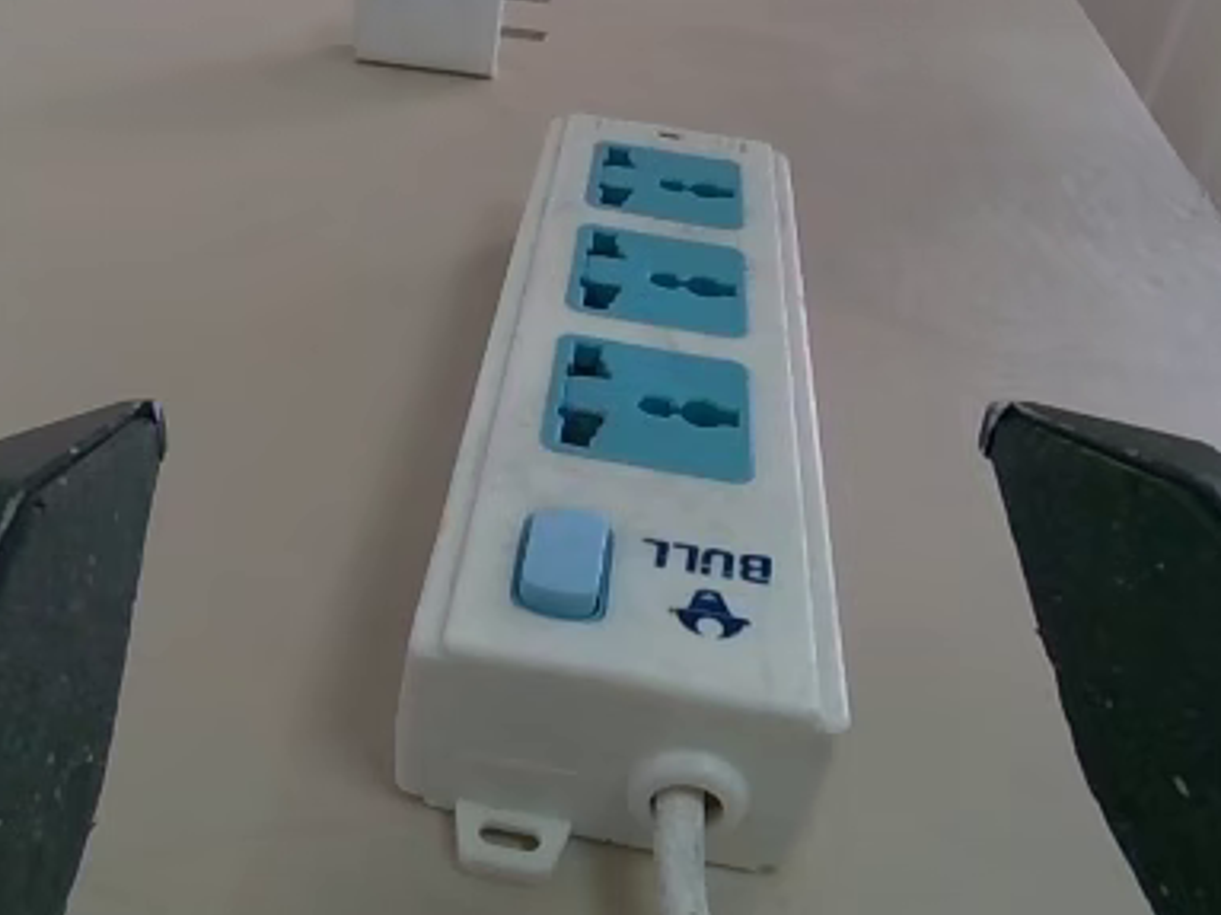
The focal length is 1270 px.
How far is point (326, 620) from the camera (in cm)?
21.2
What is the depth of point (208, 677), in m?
0.200
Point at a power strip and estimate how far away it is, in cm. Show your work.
Pixel: (639, 489)
Opposite edges: (451, 495), (824, 495)
Span in pixels = 824 - 451 = 373 px
Real span ≈ 5.6 cm
Distance from the camera = focal length · real span / span in pixels = 1270 · 5.6 / 373 = 19.1 cm
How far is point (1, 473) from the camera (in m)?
0.080
